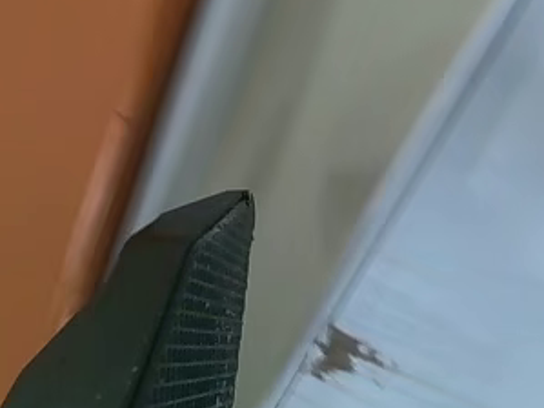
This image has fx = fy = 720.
> Roughly how far is the spot at (242,130) from the spot at (275,39) in the actual scene?
~17 millimeters
> Range to the spot at (381,122)?
~122 millimeters
> In this picture, how far from the camera is the spot at (382,343)?
~127 millimeters
> Find the distance between the spot at (242,130) and the camera.
~126 millimeters
> Please give distance of the spot at (381,122) from the spot at (66,299).
~57 millimeters
